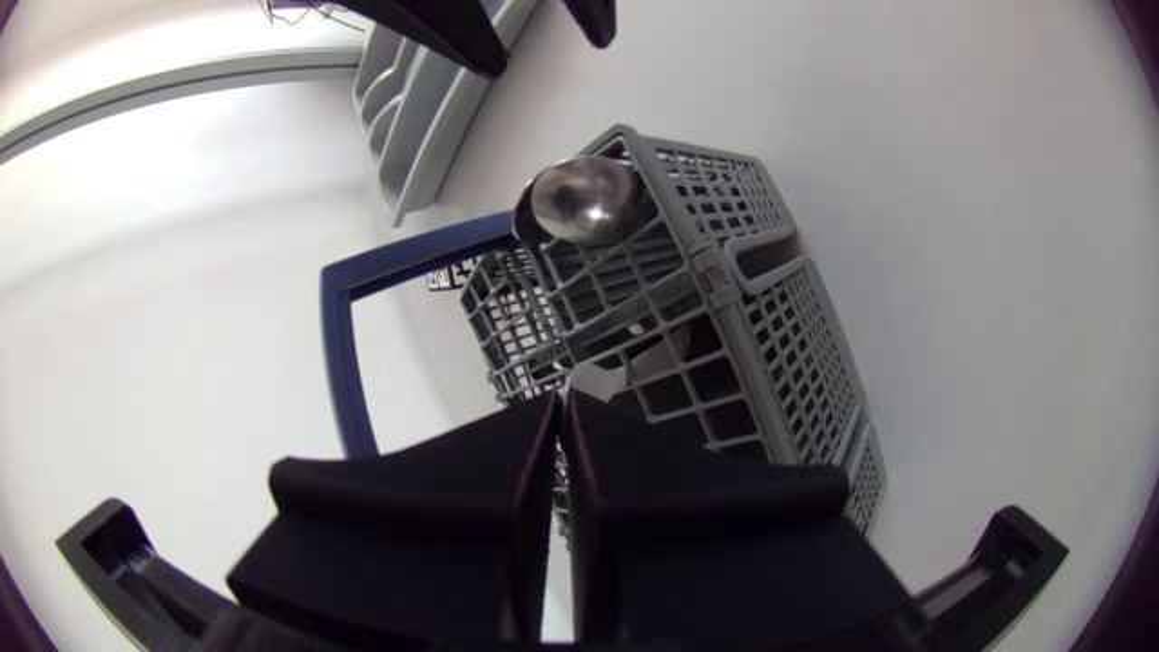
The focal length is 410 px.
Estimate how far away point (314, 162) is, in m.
0.79
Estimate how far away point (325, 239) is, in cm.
71.0
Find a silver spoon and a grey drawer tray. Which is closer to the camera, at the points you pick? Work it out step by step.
Silver spoon: at (576, 196), depth ~ 12.0 cm
Grey drawer tray: at (408, 91), depth ~ 39.0 cm
Depths: 12.0 < 39.0
Answer: silver spoon
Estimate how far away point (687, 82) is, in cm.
22.0
